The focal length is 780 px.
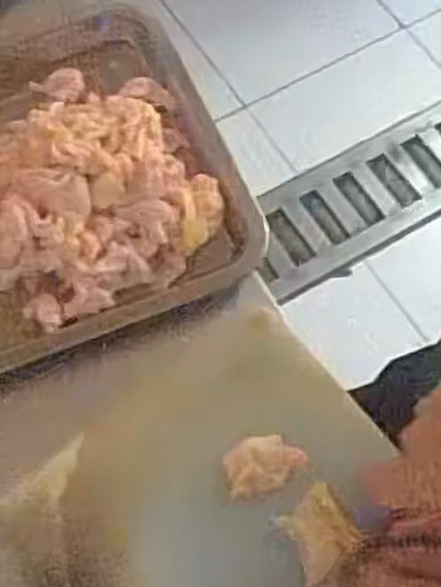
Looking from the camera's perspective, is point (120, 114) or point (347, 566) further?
point (120, 114)

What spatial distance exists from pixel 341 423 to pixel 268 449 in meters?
0.049

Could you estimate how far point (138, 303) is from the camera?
20.25 inches

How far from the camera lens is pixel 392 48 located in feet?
5.683

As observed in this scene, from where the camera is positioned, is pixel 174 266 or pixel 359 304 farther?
pixel 359 304

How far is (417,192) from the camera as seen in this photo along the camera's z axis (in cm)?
153.3

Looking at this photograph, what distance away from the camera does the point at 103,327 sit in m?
0.504

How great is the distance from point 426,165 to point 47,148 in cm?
120.5

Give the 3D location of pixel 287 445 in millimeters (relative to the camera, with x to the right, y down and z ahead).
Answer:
(40, 91, 475)

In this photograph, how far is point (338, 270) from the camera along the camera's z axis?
147.1cm

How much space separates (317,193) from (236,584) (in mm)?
1130

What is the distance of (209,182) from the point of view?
54.7cm

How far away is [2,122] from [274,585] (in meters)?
0.378

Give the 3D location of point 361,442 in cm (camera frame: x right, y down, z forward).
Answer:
(8.3, 8.9, 47.5)

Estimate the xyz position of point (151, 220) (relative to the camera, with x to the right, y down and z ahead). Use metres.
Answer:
(-0.047, -0.049, 0.520)

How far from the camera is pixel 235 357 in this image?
0.512 metres

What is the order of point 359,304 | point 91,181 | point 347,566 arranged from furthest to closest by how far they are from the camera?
point 359,304 → point 91,181 → point 347,566

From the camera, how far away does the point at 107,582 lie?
0.453 m

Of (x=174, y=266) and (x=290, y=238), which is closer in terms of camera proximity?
(x=174, y=266)

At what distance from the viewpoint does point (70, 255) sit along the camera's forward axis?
49.9cm

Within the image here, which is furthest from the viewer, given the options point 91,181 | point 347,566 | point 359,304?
point 359,304

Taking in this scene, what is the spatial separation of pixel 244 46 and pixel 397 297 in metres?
0.743

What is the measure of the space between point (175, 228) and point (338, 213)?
101.6cm
